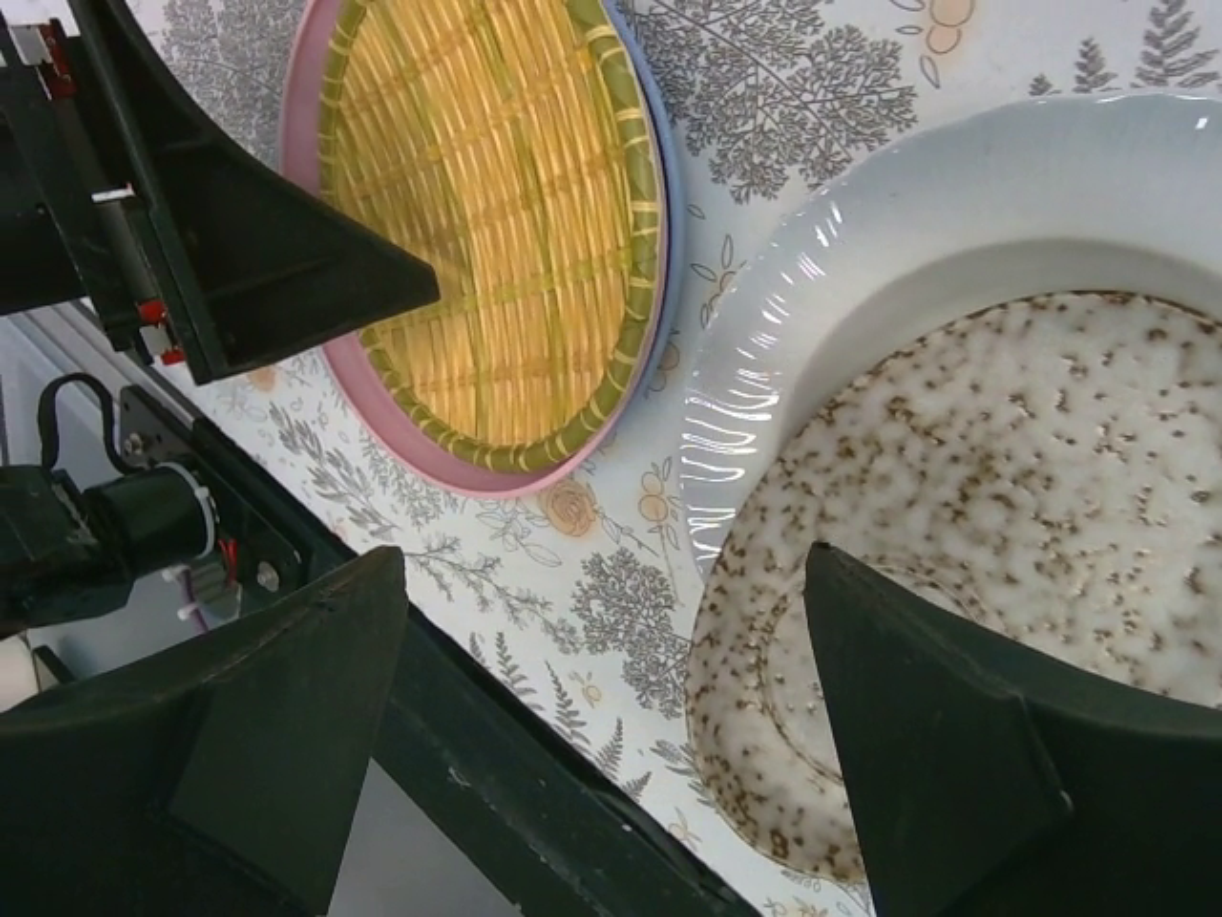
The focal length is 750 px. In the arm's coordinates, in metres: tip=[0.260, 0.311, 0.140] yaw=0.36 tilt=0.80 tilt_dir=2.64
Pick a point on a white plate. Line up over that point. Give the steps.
White plate: pixel (841, 287)
Where the gripper would land: (763, 466)
Gap right in the picture ≈ 0.016 m
Gap up in the picture ≈ 0.049 m
Picture right, in the arm's axes = (cos(yaw), sin(yaw)) = (cos(0.36), sin(0.36)) = (0.936, 0.352)
Picture up, in the arm's axes = (-sin(yaw), cos(yaw)) = (-0.352, 0.936)
Move = gap right × picture right + gap up × picture up = 0.016 × (0.936, 0.352) + 0.049 × (-0.352, 0.936) = (-0.002, 0.051) m
New position = tip + move = (0.260, 0.311) + (-0.002, 0.051) = (0.258, 0.362) m
Distance to move = √((-0.002)² + 0.051²) = 0.051 m
Lined up already (within 0.02 m)? 0.051 ≥ 0.02, so no
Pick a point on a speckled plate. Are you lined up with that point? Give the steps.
Speckled plate: pixel (993, 574)
Where the gripper would land: (763, 466)
Gap right in the picture ≈ 0.062 m
Gap up in the picture ≈ -0.021 m
Picture right, in the arm's axes = (cos(yaw), sin(yaw)) = (cos(0.36), sin(0.36)) = (0.936, 0.352)
Picture up, in the arm's axes = (-sin(yaw), cos(yaw)) = (-0.352, 0.936)
Move = gap right × picture right + gap up × picture up = 0.062 × (0.936, 0.352) + (-0.021) × (-0.352, 0.936) = (0.065, 0.002) m
New position = tip + move = (0.260, 0.311) + (0.065, 0.002) = (0.325, 0.313) m
Distance to move = √(0.065² + 0.002²) = 0.065 m
Lined up (within 0.02 m)? 0.065 ≥ 0.02, so no
